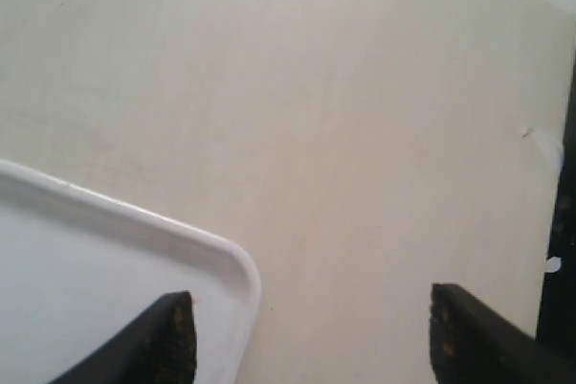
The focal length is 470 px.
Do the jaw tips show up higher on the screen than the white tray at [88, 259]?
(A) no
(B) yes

A

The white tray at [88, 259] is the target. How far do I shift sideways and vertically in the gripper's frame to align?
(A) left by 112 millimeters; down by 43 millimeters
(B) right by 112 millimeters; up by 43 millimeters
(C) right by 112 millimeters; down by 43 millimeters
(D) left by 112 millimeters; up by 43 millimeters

A

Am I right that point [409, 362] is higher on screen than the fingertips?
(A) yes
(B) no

B

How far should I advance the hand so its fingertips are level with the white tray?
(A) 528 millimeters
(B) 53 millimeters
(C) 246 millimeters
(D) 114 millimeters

D

